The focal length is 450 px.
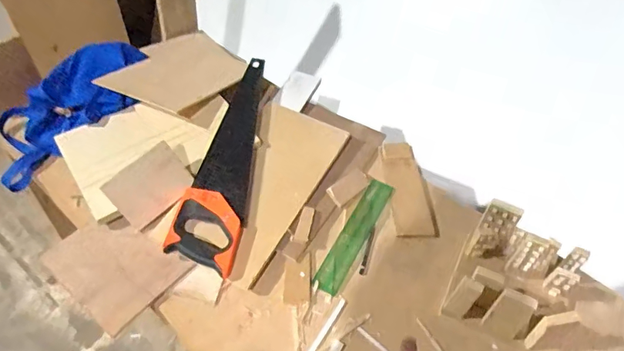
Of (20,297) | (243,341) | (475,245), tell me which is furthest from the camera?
(20,297)

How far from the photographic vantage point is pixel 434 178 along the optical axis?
1181 mm

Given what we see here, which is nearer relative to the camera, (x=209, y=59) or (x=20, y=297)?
(x=209, y=59)

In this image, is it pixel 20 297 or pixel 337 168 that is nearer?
pixel 337 168

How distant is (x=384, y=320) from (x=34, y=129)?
73.7 centimetres

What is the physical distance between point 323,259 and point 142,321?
985 mm

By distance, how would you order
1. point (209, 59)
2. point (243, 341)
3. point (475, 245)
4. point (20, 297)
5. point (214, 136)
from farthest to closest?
point (20, 297), point (209, 59), point (214, 136), point (475, 245), point (243, 341)

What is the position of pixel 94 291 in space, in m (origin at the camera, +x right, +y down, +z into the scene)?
(-0.340, 0.181, 0.700)

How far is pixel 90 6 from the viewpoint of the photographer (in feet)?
5.49

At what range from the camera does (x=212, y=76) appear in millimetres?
1057

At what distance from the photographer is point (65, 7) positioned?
1.59m

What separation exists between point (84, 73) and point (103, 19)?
1039 millimetres

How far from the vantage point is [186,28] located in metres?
1.14

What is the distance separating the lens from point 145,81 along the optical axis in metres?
0.92

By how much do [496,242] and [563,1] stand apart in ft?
3.13

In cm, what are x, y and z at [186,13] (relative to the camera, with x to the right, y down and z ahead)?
(-31.3, -40.5, 112.1)

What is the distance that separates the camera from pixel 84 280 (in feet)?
2.34

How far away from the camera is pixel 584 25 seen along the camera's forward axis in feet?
4.28

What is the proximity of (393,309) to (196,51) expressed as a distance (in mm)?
731

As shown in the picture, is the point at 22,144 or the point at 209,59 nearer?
the point at 22,144

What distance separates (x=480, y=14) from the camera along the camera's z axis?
1429 millimetres

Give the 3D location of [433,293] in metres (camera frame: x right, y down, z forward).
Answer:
(0.203, 0.198, 0.752)

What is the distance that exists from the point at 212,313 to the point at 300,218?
0.21 m
